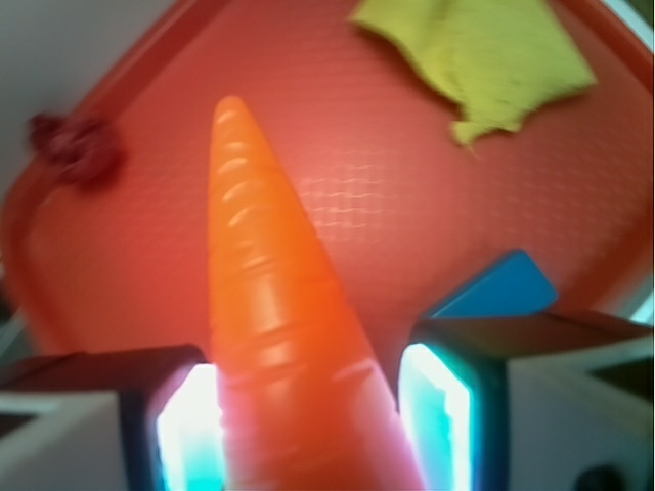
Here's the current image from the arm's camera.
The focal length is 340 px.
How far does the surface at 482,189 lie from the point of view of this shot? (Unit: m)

0.185 metres

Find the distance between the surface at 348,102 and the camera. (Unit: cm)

20.2 centimetres

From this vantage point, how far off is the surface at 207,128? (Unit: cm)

22.2 centimetres

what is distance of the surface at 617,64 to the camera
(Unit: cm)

17.3 centimetres

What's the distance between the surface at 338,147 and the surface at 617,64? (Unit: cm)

17.3 centimetres

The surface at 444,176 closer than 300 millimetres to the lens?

Yes

